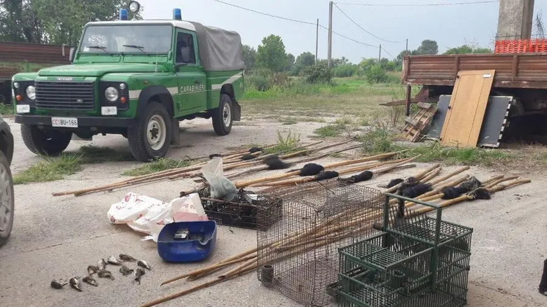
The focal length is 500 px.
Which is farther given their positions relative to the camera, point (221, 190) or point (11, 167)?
point (11, 167)

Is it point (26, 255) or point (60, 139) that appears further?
point (60, 139)

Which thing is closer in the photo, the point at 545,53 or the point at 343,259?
the point at 343,259

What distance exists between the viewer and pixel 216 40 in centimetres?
1058

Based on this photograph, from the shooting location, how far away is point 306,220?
411 cm

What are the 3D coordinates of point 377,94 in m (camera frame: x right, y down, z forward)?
(5.70, -3.26, 27.36)

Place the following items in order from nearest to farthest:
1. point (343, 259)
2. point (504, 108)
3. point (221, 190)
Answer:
point (343, 259) < point (221, 190) < point (504, 108)

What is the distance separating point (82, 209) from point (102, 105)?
2502 mm

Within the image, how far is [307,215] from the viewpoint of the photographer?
13.6 feet

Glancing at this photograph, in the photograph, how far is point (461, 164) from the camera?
7.83 m

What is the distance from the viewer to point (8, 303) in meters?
3.32

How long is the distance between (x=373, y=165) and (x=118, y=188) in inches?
141

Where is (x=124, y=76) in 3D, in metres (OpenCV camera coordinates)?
(-2.22, -1.14, 7.41)

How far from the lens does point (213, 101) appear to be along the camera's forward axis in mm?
10477

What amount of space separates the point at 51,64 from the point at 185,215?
14.2 meters

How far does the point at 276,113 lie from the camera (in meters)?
16.6

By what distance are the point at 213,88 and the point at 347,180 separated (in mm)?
5109

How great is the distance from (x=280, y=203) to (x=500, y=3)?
10.9 metres

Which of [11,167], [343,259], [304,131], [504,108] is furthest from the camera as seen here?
[304,131]

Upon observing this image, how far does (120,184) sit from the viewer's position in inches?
243

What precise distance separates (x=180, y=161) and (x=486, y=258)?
489cm

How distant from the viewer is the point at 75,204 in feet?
18.2

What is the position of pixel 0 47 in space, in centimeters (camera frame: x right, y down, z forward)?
(-869, -339, 1584)
